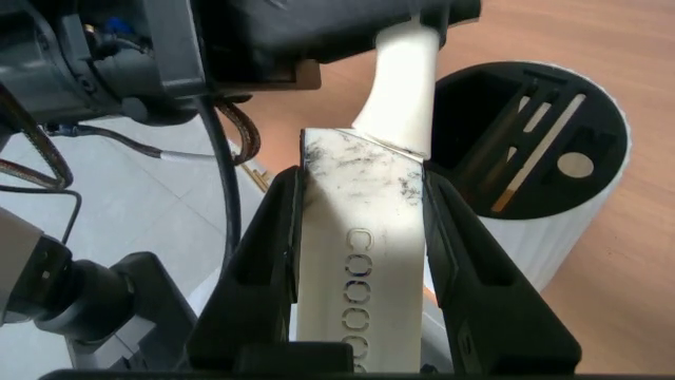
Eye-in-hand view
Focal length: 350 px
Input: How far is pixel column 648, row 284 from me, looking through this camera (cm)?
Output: Estimated at 33.2cm.
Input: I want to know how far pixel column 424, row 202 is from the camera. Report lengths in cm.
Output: Close to 12.0cm.
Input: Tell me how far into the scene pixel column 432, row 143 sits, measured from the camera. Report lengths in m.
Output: The camera is 0.253m from pixel column 432, row 143.
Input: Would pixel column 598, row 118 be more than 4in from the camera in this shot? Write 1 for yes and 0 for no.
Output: 1
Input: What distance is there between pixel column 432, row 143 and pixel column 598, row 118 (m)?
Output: The distance is about 0.105m.
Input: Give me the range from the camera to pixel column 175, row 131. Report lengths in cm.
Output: Somewhere near 104.4cm.
